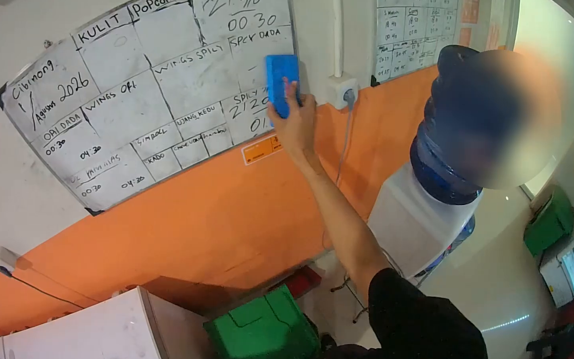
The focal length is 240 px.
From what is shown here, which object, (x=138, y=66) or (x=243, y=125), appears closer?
(x=138, y=66)

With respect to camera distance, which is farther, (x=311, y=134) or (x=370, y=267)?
(x=311, y=134)

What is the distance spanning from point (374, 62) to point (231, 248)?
825mm

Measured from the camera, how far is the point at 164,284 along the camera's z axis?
3.113 ft

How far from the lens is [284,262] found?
4.226 feet

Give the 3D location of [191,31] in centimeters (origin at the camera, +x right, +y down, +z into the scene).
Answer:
(-15.5, -26.1, 34.4)

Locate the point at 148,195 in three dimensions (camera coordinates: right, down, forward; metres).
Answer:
(-0.343, 0.040, 0.539)

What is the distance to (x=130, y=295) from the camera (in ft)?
2.074

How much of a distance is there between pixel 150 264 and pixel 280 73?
2.398ft

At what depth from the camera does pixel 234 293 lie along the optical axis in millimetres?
1260

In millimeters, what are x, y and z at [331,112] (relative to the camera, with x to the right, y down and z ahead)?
(136, -197, 697)

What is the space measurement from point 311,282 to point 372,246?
112.2 centimetres

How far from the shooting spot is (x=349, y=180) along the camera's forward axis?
0.999 meters

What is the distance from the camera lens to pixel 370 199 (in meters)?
1.307

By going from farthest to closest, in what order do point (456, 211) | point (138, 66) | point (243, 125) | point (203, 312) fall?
point (203, 312) > point (456, 211) > point (243, 125) > point (138, 66)

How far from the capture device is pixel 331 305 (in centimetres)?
133.2

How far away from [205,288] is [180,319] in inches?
13.37

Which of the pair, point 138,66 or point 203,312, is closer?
point 138,66

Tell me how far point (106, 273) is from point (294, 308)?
721mm

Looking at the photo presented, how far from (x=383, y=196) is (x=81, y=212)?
2.873 ft

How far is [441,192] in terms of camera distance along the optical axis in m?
0.584

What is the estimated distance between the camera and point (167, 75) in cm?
37.5

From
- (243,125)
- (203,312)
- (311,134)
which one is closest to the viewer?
(311,134)
